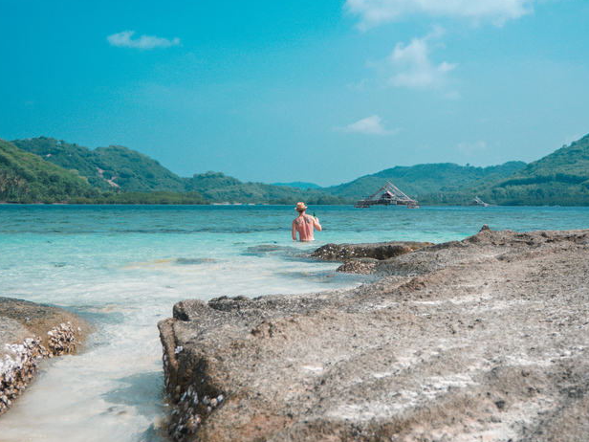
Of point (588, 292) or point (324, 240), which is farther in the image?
point (324, 240)

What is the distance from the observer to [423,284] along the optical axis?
521cm

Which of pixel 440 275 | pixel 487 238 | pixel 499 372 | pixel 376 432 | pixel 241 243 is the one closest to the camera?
pixel 376 432

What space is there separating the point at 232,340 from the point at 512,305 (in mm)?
2756

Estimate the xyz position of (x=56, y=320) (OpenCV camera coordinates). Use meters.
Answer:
(-2.85, 1.20, 5.06)

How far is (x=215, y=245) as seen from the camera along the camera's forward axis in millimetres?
18215

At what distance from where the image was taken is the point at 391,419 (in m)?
2.17

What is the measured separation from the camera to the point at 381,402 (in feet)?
7.62

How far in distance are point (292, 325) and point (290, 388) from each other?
3.06ft

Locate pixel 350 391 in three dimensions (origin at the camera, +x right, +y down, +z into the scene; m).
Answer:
(0.33, 1.02, 2.45)

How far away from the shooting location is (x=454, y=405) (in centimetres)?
225

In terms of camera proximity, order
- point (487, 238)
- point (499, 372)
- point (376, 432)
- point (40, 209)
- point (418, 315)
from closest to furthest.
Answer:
point (376, 432)
point (499, 372)
point (418, 315)
point (487, 238)
point (40, 209)

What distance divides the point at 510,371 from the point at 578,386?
354mm

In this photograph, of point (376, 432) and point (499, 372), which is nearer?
point (376, 432)

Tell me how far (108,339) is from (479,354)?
4531 millimetres

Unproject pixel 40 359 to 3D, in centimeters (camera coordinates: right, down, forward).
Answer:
(-262, 143, 437)

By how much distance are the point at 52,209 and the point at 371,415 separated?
295 feet

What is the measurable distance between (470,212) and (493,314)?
3042 inches

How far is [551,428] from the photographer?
198cm

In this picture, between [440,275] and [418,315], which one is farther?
[440,275]

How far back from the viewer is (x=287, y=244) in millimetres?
17485

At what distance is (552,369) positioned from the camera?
253 centimetres

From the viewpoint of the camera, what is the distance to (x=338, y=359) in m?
2.94
